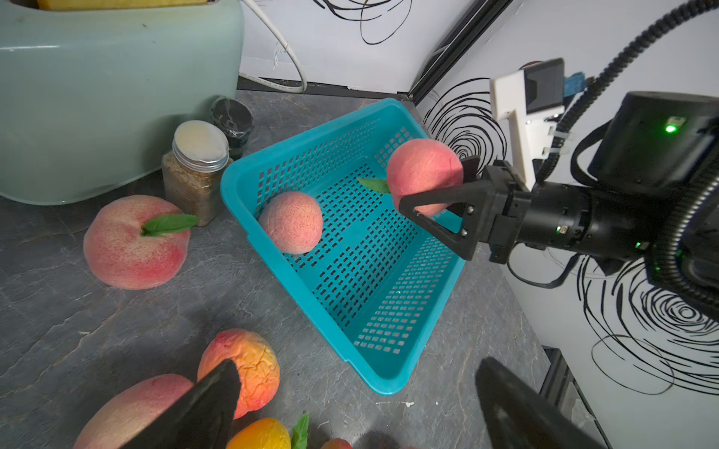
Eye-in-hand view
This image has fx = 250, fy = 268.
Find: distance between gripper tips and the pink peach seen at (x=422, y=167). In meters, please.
~0.175 meters

